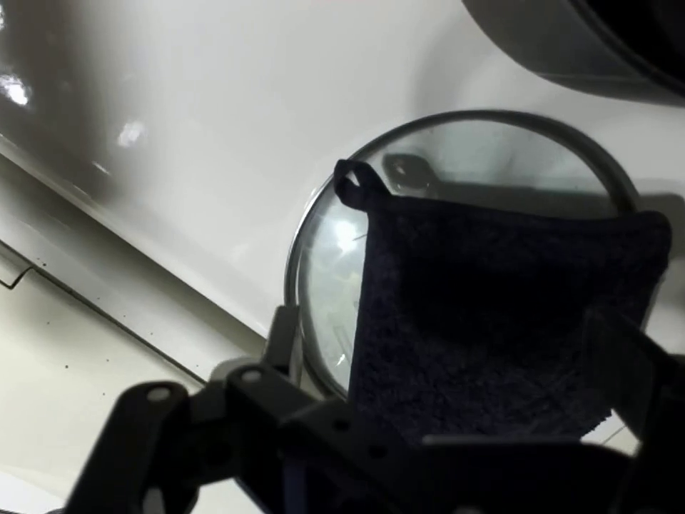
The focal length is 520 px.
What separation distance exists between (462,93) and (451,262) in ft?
0.289

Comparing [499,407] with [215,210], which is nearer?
[499,407]

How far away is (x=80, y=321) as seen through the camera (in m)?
0.280

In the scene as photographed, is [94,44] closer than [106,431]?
No

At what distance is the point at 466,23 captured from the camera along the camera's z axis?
0.779 ft

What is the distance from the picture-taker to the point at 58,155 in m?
0.260

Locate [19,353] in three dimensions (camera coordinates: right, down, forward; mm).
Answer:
(-174, 52, 283)

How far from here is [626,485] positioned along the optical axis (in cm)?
7.5

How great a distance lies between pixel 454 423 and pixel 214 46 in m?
0.205

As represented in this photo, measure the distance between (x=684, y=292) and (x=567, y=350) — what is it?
110mm

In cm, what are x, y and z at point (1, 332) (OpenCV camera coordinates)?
(-18.1, 4.0, 27.9)

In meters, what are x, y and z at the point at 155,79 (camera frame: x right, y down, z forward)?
(-0.088, -0.083, 0.246)

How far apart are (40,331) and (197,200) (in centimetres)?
11.2

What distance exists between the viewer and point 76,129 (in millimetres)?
255

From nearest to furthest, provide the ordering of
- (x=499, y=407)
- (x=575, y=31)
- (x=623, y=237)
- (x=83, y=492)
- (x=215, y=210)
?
(x=83, y=492), (x=575, y=31), (x=623, y=237), (x=499, y=407), (x=215, y=210)

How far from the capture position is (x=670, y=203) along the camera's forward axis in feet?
0.890

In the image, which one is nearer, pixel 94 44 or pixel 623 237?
pixel 623 237

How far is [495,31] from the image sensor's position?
23.0 cm

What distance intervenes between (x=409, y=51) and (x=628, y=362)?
0.553 feet

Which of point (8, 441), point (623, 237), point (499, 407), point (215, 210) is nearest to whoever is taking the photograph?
point (623, 237)

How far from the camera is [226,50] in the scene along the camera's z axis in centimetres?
24.1

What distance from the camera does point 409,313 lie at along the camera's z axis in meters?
0.221

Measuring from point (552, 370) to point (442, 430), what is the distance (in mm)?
57
